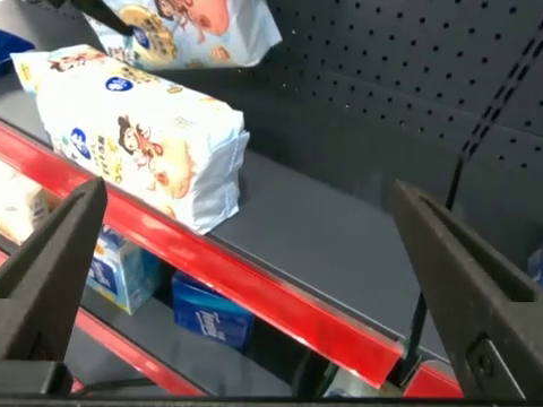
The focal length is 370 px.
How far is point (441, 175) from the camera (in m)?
0.424
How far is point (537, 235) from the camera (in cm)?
36.4
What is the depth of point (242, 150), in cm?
30.6
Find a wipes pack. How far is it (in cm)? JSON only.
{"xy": [153, 135], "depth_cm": 29.2}
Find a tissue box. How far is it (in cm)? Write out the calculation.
Pixel: (208, 314)
Edge pixels: (173, 296), (249, 333)
Span in pixels = √((249 - 173)² + (333 - 296)²) = 85 px
True span ≈ 14.6 cm
Depth = focal length · true span / span in pixels = 370 · 14.6 / 85 = 63.6 cm
